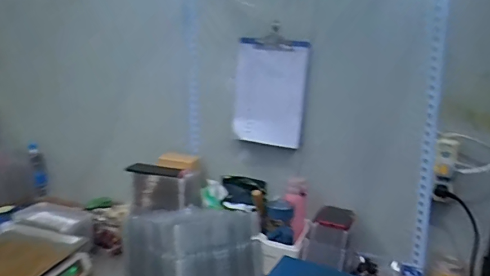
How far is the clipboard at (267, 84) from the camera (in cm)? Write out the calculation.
Endpoints: (277, 20), (264, 144)
True span ~ 35.9 cm
Apparent span = sqrt((277 - 264)**2 + (144 - 20)**2) = 125 px
Focal length ~ 430 px
Distance from the camera = focal length * true span / apparent span = 430 * 35.9 / 125 = 123.5 cm
